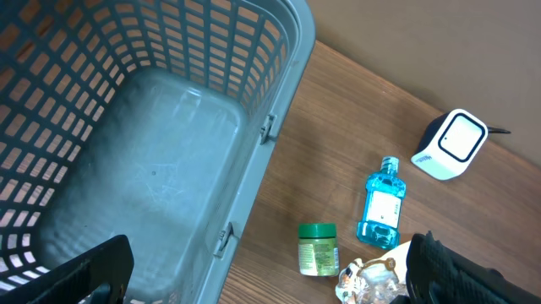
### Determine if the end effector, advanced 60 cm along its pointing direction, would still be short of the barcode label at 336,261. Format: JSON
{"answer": false}

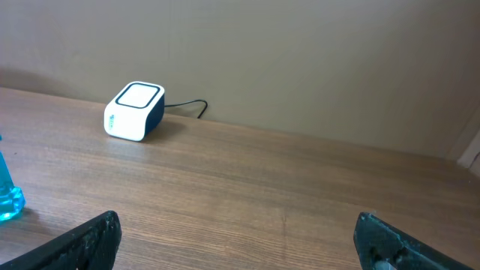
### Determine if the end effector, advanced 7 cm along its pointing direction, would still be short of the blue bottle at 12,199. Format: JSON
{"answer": true}

